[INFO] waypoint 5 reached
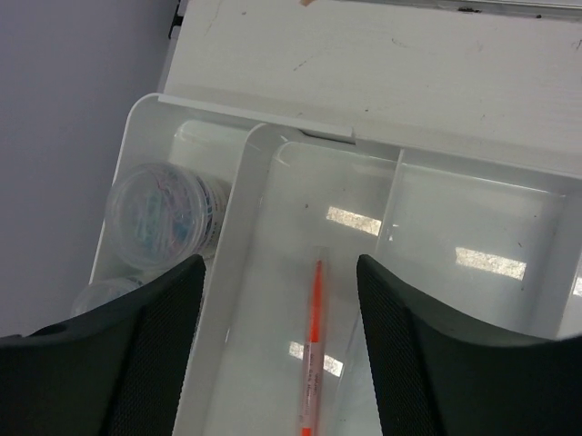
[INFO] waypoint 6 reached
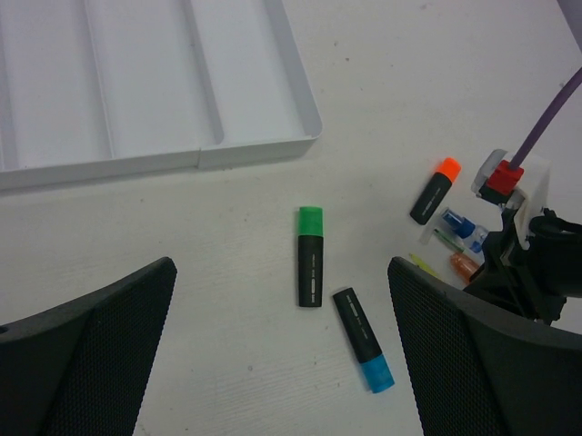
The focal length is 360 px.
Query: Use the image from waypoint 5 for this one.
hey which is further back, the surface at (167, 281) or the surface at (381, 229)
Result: surface at (381, 229)
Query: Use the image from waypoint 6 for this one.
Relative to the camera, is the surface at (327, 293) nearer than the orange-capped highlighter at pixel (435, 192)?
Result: yes
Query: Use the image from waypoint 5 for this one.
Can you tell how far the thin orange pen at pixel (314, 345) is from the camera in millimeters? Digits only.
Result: 202
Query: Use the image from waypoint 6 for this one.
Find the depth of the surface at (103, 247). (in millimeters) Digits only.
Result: 318
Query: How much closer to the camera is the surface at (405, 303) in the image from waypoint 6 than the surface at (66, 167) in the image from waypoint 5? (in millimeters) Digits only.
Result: 118
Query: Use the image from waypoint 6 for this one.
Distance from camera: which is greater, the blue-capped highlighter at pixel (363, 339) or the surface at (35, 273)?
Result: blue-capped highlighter at pixel (363, 339)
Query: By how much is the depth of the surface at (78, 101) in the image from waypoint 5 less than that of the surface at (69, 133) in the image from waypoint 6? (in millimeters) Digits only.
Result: 87
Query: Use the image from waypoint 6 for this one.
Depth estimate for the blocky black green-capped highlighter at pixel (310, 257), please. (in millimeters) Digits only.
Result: 363
